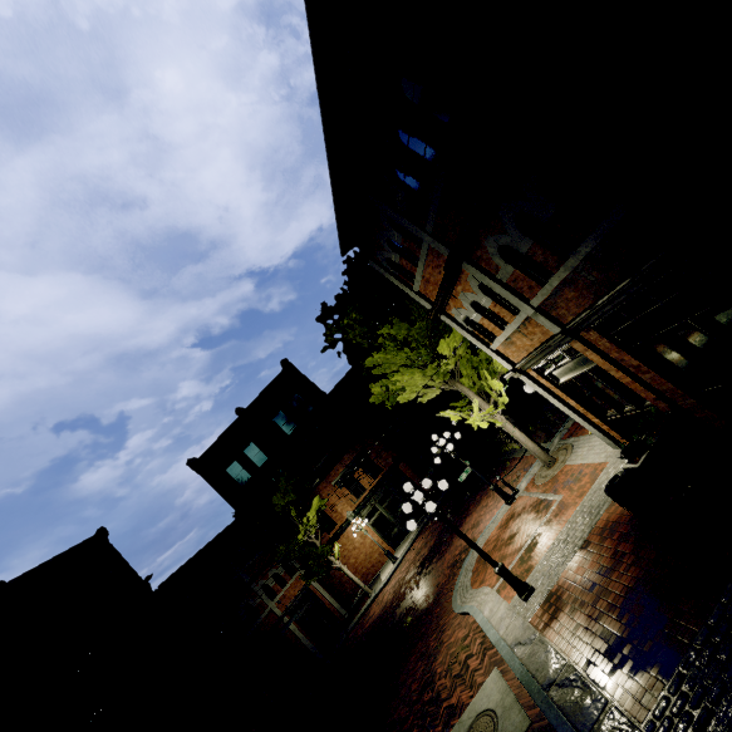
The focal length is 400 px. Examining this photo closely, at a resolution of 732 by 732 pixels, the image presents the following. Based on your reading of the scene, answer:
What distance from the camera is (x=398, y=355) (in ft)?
44.0

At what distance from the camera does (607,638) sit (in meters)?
6.61

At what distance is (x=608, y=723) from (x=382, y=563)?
79.6ft

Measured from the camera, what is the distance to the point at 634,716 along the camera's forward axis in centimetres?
530

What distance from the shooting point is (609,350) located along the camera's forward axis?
8201 mm

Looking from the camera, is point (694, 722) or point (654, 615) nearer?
point (694, 722)

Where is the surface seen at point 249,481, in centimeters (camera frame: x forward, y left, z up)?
(2967, 866, -853)

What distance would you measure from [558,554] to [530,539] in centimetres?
188

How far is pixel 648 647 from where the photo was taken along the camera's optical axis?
5.85m

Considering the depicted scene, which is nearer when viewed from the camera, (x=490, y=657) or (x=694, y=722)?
(x=694, y=722)

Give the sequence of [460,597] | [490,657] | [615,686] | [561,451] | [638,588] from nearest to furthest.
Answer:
[615,686], [638,588], [490,657], [460,597], [561,451]

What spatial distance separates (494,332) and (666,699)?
25.1 feet

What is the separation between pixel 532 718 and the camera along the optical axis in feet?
22.6

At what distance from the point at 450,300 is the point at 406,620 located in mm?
13021

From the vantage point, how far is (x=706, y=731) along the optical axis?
14.7ft

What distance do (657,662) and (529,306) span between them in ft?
20.0

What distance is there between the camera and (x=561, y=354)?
982cm

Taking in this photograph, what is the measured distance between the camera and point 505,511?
1491 cm

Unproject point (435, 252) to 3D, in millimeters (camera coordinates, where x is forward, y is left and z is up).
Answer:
(9796, -1679, 2764)

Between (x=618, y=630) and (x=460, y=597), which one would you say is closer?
(x=618, y=630)

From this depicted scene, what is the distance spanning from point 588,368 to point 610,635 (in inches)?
207

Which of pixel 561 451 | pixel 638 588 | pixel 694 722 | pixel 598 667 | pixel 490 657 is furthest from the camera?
pixel 561 451

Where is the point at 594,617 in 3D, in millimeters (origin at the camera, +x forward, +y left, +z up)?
(7181, -3997, -4383)
